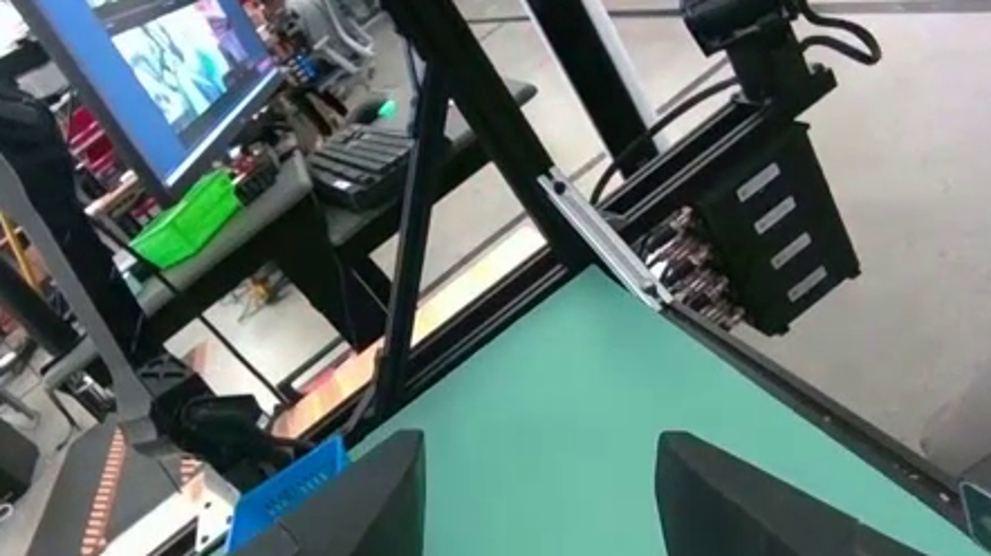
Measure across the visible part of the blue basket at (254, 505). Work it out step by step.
Physical size ≈ 11.3 cm
Opposite edges: (231, 529), (343, 447)
Apparent size = √((343 − 231)² + (529 − 447)²) = 139 px
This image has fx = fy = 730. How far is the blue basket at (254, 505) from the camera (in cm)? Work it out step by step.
Distance = focal length × physical size / apparent size = 730 × 11.3 / 139 = 59.3 cm
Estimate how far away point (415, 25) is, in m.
0.547
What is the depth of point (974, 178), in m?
1.797
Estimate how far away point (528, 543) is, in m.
0.459
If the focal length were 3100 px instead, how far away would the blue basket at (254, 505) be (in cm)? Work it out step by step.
Distance = focal length × physical size / apparent size = 3100 × 11.3 / 139 = 252.0 cm
